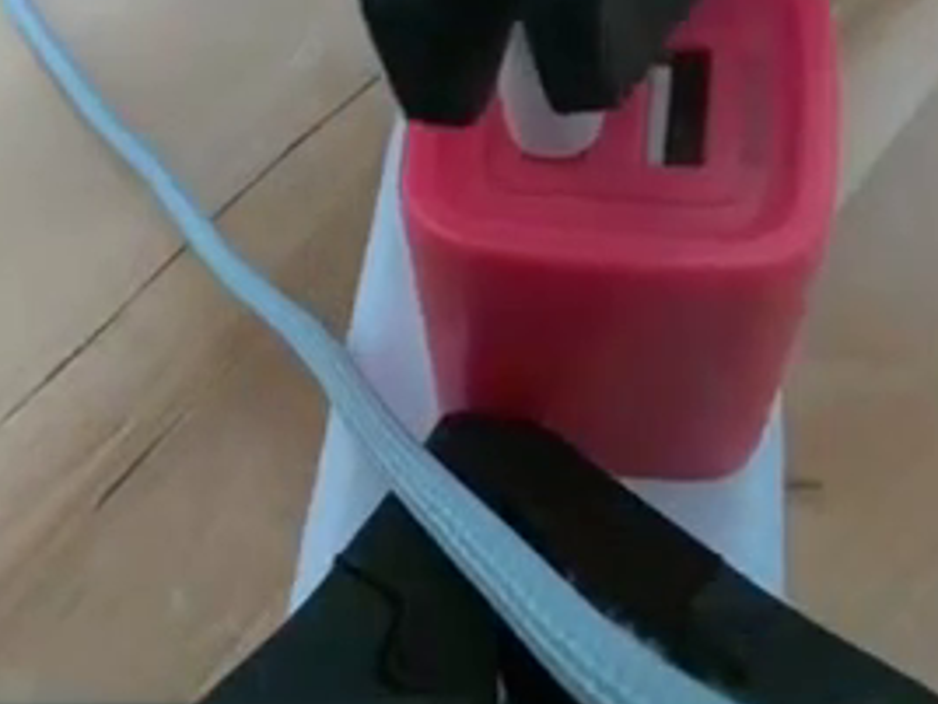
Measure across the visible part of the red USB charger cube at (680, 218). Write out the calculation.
Real size ≈ 3.4 cm
Edge pixels: (404, 218), (831, 218)
Apparent size = 831 − 404 = 427 px
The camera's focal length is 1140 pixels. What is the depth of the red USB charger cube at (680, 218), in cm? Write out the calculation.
Depth = focal length × real size / apparent size = 1140 × 3.4 / 427 = 9.1 cm
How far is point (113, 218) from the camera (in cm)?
18.9
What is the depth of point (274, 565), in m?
0.152
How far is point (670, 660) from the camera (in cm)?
6.1
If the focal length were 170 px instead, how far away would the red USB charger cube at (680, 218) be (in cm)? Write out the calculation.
Depth = focal length × real size / apparent size = 170 × 3.4 / 427 = 1.4 cm
